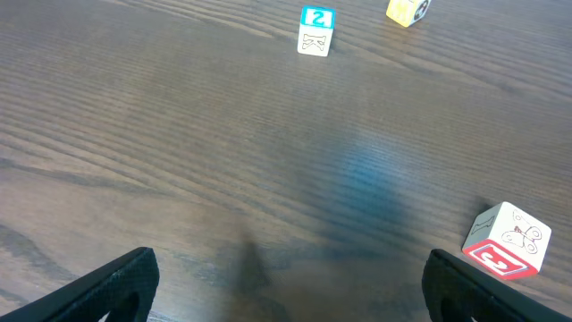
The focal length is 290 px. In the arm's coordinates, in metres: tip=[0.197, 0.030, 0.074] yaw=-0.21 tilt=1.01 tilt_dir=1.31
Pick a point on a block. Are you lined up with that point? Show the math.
Block: pixel (505, 245)
Going straight down, the gripper lands at: (276, 296)
Error right in the picture ≈ 0.128 m
Error up in the picture ≈ 0.024 m
Picture right, in the arm's axes = (cos(yaw), sin(yaw)) = (cos(-0.21), sin(-0.21)) = (0.978, -0.208)
Picture up, in the arm's axes = (-sin(yaw), cos(yaw)) = (0.208, 0.978)
Move = error right × picture right + error up × picture up = 0.128 × (0.978, -0.208) + 0.024 × (0.208, 0.978) = (0.130, -0.003) m
Goal = tip + move = (0.197, 0.030) + (0.130, -0.003) = (0.327, 0.027) m
Distance to move = √(0.130² + (-0.003)²) = 0.130 m
Lined up (within 0.02 m)? 0.130 ≥ 0.02, so no
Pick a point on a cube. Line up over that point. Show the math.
Cube: pixel (399, 12)
Going straight down, the gripper lands at: (276, 296)
Error right in the picture ≈ 0.123 m
Error up in the picture ≈ 0.272 m
Picture right, in the arm's axes = (cos(yaw), sin(yaw)) = (cos(-0.21), sin(-0.21)) = (0.978, -0.208)
Picture up, in the arm's axes = (-sin(yaw), cos(yaw)) = (0.208, 0.978)
Move = error right × picture right + error up × picture up = 0.123 × (0.978, -0.208) + 0.272 × (0.208, 0.978) = (0.177, 0.240) m
Goal = tip + move = (0.197, 0.030) + (0.177, 0.240) = (0.374, 0.270) m
Distance to move = √(0.177² + 0.240²) = 0.298 m
Lined up before the move (within 0.02 m)? 0.298 ≥ 0.02, so no
